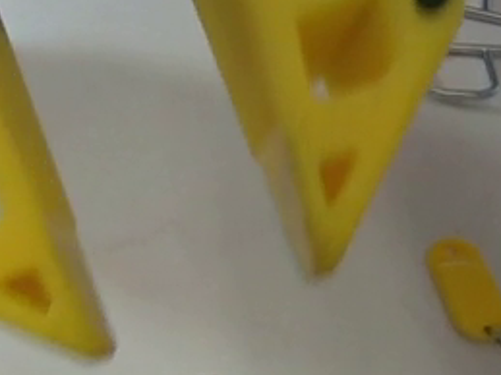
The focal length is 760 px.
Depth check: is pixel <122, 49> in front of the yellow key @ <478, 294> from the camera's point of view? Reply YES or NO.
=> NO.
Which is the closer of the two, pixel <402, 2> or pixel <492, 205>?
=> Looks like pixel <402, 2>.
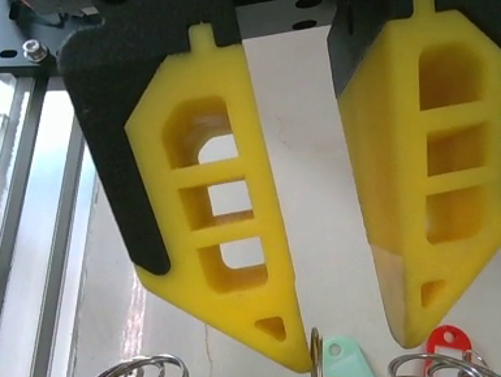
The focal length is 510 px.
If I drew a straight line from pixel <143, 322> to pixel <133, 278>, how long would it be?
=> Around 1.0 inches, point to point.
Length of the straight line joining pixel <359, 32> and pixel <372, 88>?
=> approx 0.5 inches
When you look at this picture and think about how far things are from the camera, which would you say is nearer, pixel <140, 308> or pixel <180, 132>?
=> pixel <180, 132>
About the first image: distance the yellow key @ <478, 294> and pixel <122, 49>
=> ~7.9 inches
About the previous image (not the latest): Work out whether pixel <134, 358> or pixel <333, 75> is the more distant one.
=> Pixel <134, 358> is farther.
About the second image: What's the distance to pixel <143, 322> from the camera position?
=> Depth: 10.4 inches.
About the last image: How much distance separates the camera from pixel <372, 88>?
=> About 3.6 inches.
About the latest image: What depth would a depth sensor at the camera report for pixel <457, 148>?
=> About 3.5 inches from the camera.
